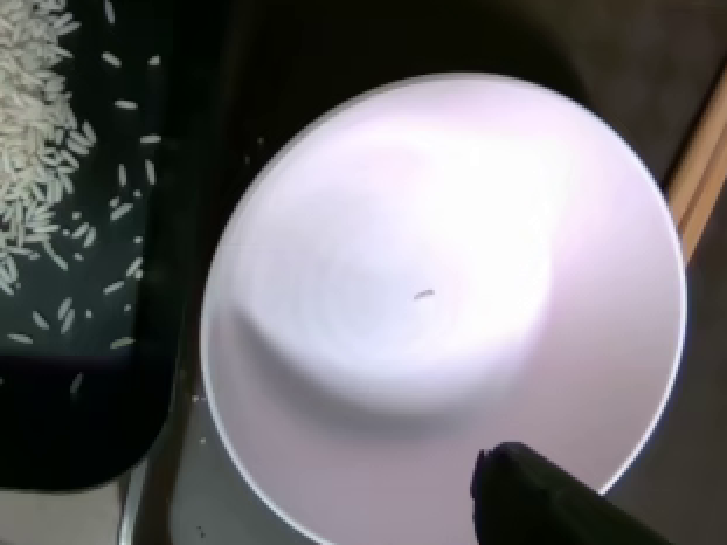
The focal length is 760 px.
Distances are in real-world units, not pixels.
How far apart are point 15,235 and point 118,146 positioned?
3.7cm

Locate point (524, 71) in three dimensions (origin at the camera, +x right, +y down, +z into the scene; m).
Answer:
(0.046, -0.059, 0.229)

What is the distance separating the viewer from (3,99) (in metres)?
0.18

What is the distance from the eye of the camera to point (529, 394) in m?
0.24

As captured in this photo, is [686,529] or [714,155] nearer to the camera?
[714,155]

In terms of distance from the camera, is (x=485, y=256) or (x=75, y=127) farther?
(x=485, y=256)

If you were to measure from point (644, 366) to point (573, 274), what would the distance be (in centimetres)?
3.1

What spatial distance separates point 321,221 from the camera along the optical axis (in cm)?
21.6

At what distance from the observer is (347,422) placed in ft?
0.76

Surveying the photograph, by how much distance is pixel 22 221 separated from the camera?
0.19m

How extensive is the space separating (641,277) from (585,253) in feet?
0.06

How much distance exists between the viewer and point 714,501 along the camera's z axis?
11.04 inches

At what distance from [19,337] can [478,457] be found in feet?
0.45

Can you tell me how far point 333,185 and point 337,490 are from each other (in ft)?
0.27

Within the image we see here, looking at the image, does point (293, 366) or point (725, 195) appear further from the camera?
point (725, 195)

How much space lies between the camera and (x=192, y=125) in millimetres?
200

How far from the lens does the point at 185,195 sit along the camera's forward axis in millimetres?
201

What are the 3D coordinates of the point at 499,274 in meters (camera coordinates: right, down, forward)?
(0.038, 0.000, 0.235)

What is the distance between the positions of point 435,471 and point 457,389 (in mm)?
25

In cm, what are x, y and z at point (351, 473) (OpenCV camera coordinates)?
(-0.4, 5.6, 22.0)

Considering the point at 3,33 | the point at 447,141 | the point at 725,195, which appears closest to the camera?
the point at 3,33

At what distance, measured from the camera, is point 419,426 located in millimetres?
237

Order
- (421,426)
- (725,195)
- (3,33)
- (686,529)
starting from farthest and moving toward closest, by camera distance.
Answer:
(686,529) → (725,195) → (421,426) → (3,33)
